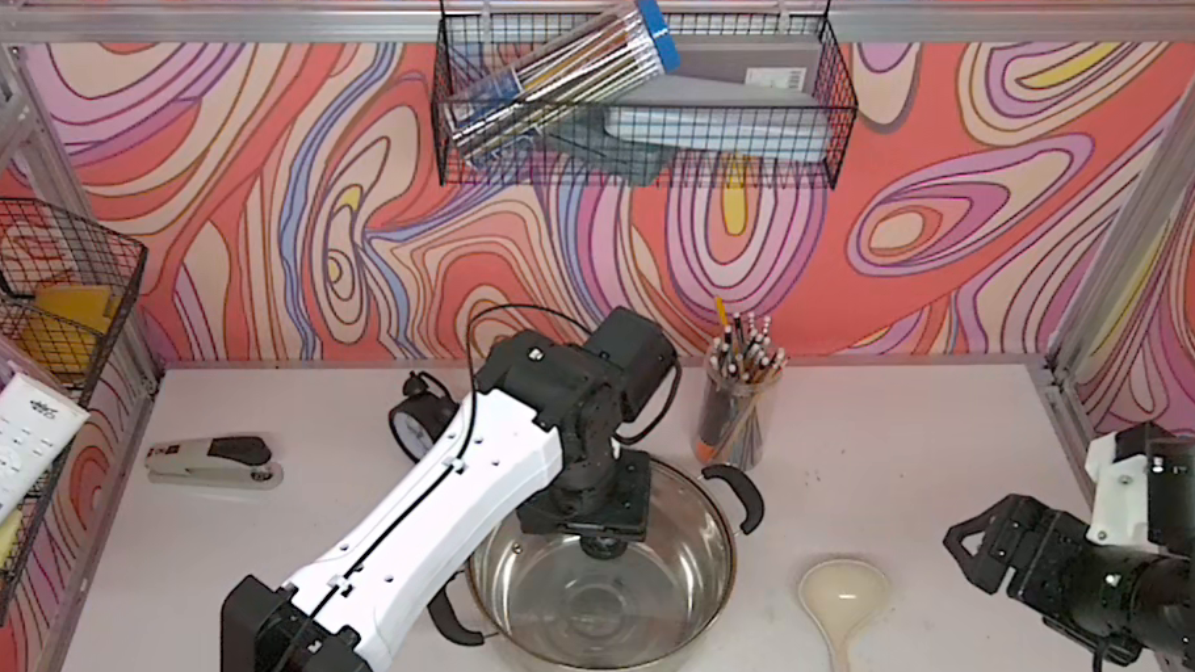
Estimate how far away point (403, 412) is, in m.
1.083
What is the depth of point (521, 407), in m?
0.586
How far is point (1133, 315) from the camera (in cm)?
113.3
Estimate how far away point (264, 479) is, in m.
1.108
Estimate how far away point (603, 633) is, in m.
0.989
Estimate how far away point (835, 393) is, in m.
1.226
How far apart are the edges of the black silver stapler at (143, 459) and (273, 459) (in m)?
0.155
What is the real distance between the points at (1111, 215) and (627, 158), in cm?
63.9
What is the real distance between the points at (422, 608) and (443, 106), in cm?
45.8
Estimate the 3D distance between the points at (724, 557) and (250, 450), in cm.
53.2
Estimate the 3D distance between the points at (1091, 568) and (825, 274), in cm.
64.1
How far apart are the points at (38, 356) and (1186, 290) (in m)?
1.149
